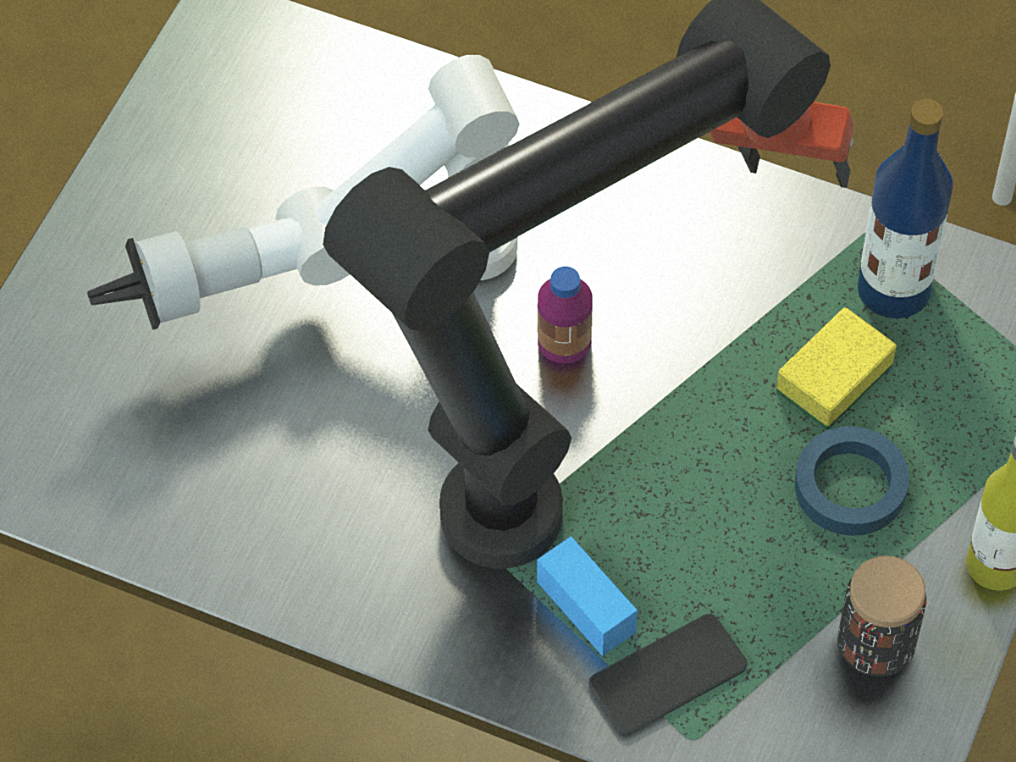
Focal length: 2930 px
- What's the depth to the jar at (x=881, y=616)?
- ~2.70m
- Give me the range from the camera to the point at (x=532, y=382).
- ~2.97m
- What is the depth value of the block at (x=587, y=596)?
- ~2.78m
